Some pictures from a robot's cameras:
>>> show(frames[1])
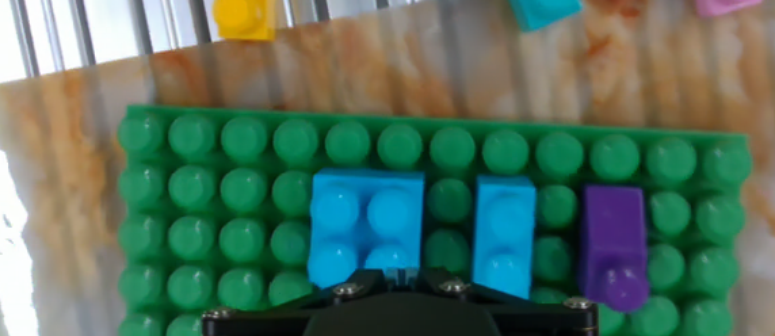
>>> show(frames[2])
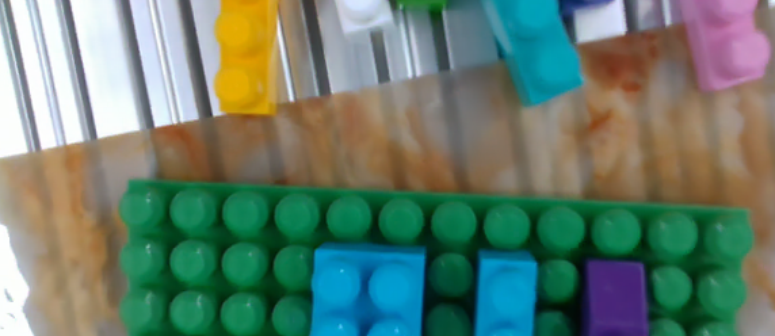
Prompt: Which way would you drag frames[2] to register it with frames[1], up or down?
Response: up

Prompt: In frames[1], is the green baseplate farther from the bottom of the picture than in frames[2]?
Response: yes

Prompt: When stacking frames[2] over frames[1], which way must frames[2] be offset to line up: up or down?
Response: up

